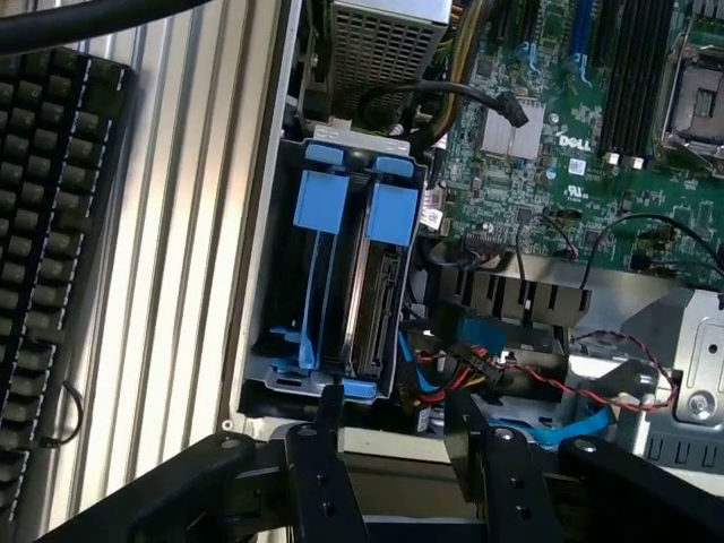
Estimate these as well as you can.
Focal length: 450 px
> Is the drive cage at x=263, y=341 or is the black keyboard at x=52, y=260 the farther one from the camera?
black keyboard
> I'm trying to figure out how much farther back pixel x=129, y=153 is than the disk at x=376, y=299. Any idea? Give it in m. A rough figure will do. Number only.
0.14
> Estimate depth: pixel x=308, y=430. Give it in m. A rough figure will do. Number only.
0.11
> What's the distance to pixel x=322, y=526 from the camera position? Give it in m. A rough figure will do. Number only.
0.07
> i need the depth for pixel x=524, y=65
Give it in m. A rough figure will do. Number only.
0.35
